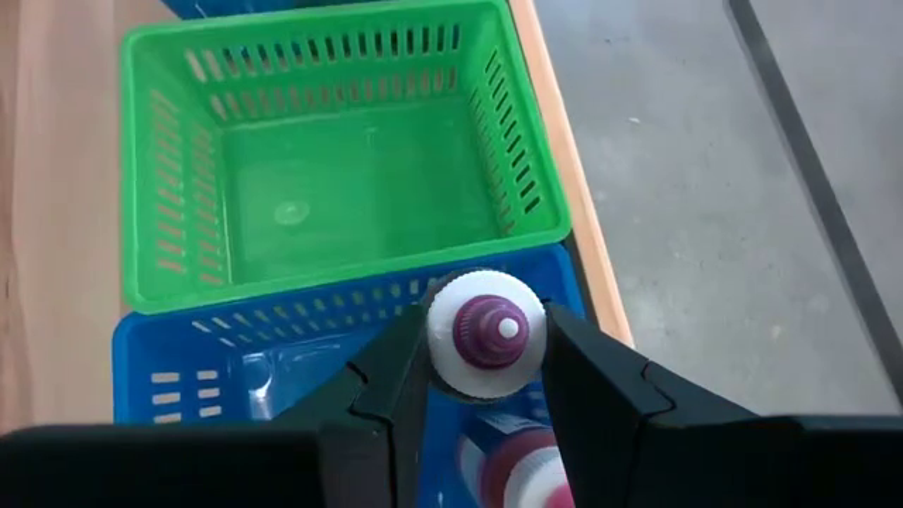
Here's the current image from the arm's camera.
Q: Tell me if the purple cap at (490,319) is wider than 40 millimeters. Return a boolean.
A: false
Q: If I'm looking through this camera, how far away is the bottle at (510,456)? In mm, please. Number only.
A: 124
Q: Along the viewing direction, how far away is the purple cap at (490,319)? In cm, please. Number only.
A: 9.2
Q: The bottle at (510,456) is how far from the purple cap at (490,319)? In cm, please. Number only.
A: 5.3
